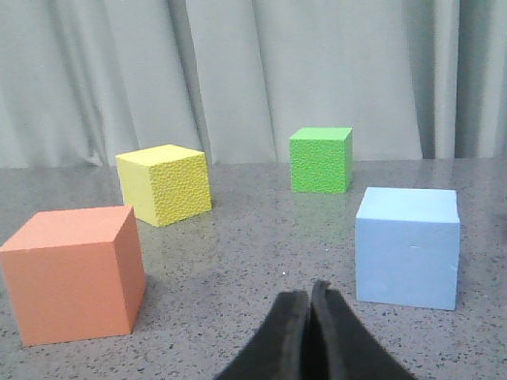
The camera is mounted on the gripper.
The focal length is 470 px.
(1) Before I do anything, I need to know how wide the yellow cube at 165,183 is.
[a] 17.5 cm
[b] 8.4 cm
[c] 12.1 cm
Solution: [b]
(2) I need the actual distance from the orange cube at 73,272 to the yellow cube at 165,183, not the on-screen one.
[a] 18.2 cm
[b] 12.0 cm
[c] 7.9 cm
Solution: [a]
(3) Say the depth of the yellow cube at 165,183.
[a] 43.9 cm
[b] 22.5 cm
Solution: [a]
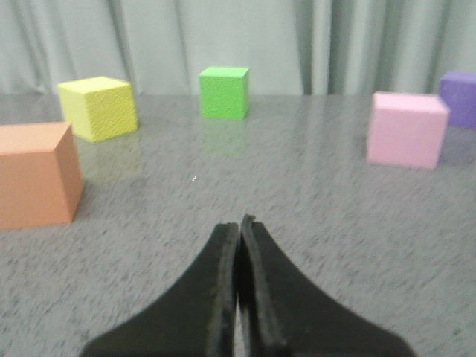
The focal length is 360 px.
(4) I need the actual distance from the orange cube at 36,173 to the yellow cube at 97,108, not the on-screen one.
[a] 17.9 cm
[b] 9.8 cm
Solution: [a]
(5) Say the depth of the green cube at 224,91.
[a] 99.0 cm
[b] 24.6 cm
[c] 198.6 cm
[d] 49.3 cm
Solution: [d]
